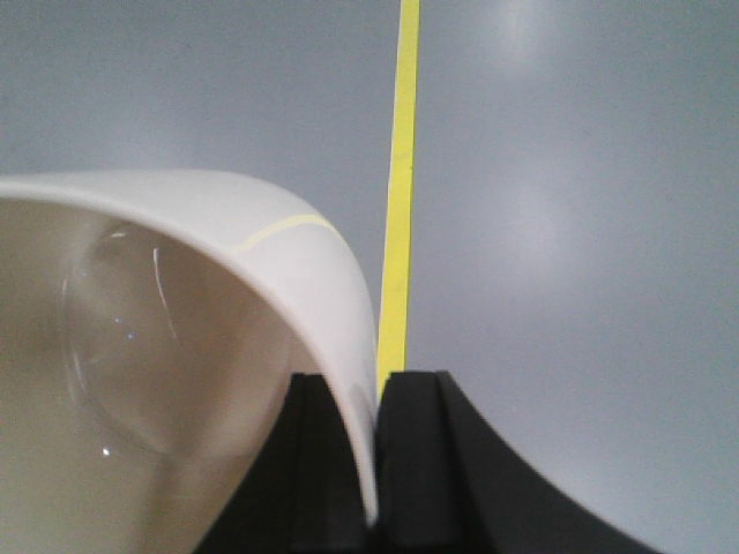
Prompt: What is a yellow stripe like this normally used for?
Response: Marking a line or boundary

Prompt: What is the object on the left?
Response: It is a smooth, off-white, rounded hollow container like a cup or bowl.

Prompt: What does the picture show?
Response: A glossy off-white, rounded hollow container is close to the camera beside a black gripper, above a grey surface with a yellow stripe.

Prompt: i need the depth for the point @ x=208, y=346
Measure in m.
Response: ~0.18 m

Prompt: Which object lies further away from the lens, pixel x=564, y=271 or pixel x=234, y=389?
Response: pixel x=564, y=271

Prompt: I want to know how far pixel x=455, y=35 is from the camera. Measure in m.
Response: ~1.68 m

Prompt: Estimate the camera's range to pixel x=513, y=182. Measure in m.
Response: ~1.37 m

